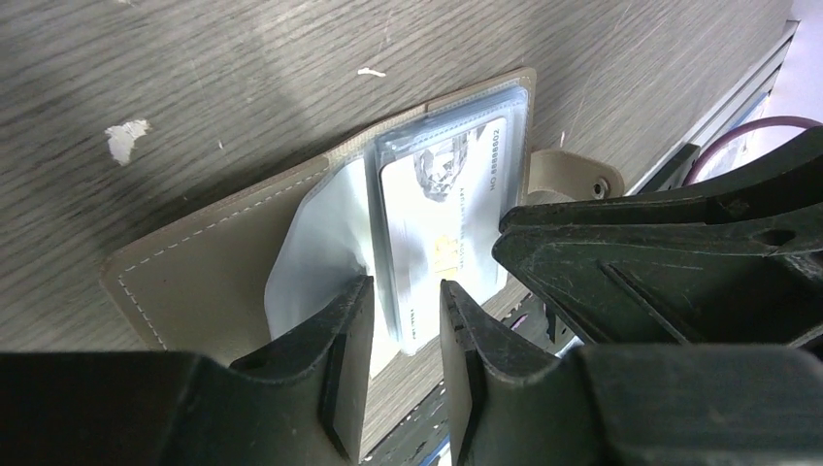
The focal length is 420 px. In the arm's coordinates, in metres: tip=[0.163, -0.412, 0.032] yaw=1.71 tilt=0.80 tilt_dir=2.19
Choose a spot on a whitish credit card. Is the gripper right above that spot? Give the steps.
Whitish credit card: at (444, 189)
Spot straight below the gripper: (391, 277)
Error right in the image ≈ 0.024 m
Error up in the image ≈ 0.028 m
Image right, in the arm's axes = (cos(yaw), sin(yaw)) = (cos(1.71), sin(1.71)) = (-0.139, 0.990)
Image up, in the arm's axes = (-sin(yaw), cos(yaw)) = (-0.990, -0.139)
Move = error right * image right + error up * image up = 0.024 * (-0.139, 0.990) + 0.028 * (-0.990, -0.139) = (-0.031, 0.020) m
Target = tip + move = (0.163, -0.412) + (-0.031, 0.020) = (0.132, -0.392) m
Length of the move = sqrt((-0.031)^2 + 0.020^2) = 0.037 m
Lined up (within 0.02 m)? 0.037 >= 0.02, so no
